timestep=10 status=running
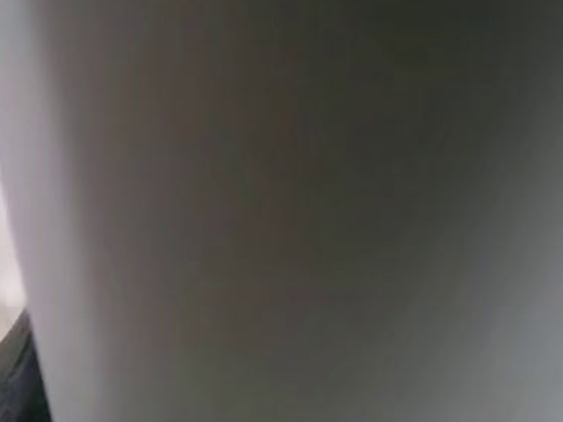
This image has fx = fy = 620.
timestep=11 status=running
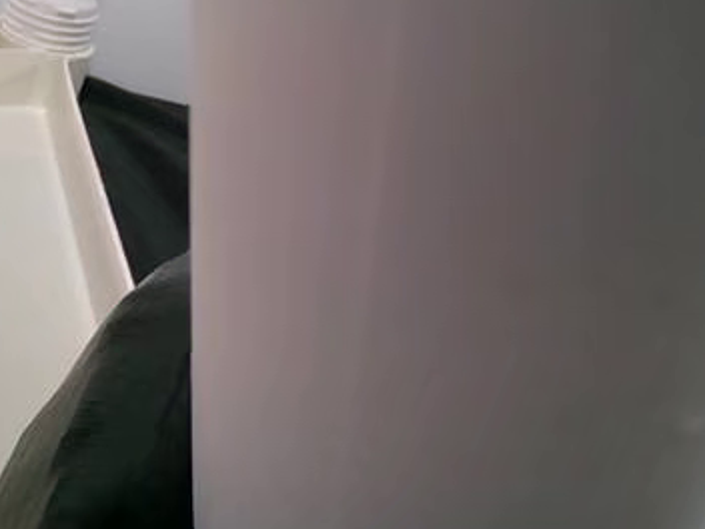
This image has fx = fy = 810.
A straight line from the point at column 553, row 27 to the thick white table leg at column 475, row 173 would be 10 millimeters long.
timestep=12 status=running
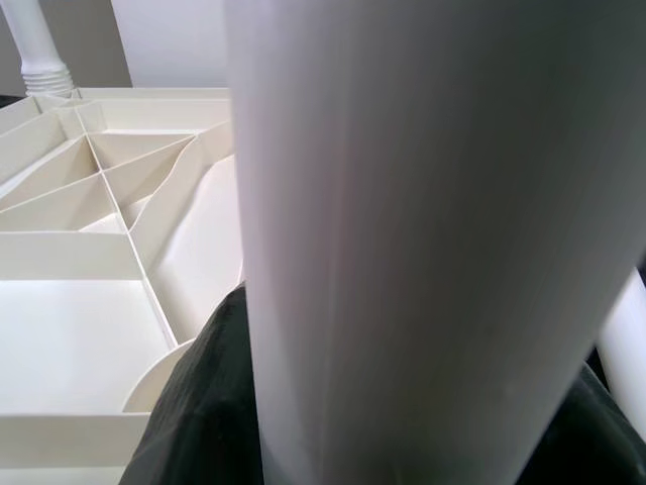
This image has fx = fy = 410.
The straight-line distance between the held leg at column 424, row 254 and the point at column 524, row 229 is 11 millimeters.
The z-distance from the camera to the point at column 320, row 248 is 50 millimeters.
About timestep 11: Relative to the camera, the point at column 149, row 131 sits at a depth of 412 millimeters.
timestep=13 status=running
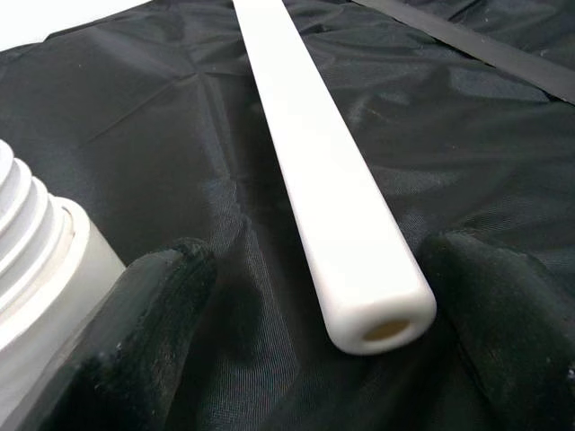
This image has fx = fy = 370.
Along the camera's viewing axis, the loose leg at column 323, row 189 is 100 millimeters out.
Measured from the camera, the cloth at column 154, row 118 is 186 millimeters away.
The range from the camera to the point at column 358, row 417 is 83 millimeters.
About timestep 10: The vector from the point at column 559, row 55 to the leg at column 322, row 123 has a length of 17 millimeters.
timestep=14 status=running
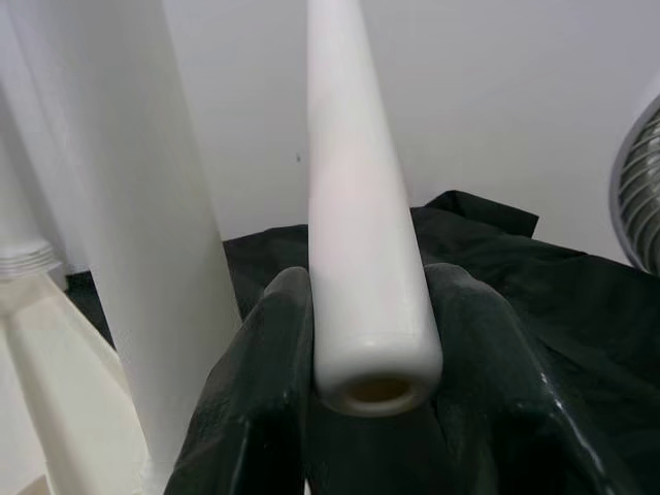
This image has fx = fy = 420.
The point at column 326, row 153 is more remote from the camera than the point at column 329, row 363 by 44 millimeters.
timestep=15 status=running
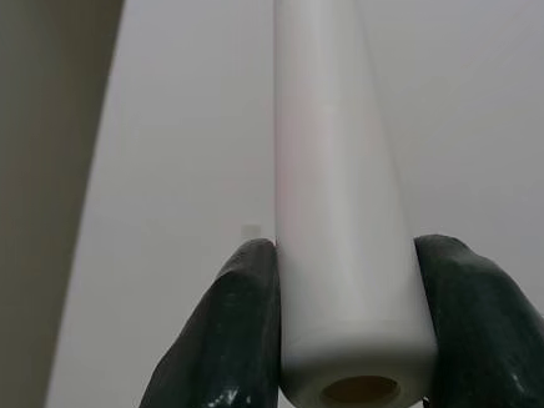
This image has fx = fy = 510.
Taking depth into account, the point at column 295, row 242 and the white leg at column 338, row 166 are 17 millimeters apart.
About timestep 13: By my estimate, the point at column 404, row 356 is 90 millimeters from the camera.
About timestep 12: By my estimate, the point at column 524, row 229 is 46 millimeters from the camera.
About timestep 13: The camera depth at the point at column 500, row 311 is 69 millimeters.
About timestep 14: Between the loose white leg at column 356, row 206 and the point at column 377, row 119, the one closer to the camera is the loose white leg at column 356, row 206.
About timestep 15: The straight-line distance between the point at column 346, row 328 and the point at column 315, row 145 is 38 millimeters.
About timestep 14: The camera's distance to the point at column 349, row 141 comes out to 116 millimeters.
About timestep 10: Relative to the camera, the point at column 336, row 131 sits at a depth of 45 millimeters.
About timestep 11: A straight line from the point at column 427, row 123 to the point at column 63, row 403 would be 35 millimeters long.
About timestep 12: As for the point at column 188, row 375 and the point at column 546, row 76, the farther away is the point at column 188, row 375.
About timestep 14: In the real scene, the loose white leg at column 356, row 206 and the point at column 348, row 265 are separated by 17 millimeters, point to point.
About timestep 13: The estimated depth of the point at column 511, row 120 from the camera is 141 millimeters.
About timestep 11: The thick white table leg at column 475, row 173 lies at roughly 51 millimeters from the camera.
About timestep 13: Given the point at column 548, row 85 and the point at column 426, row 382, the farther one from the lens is the point at column 548, row 85.
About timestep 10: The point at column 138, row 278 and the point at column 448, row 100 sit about 29 millimeters from each other.
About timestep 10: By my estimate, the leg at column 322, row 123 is 45 millimeters from the camera.
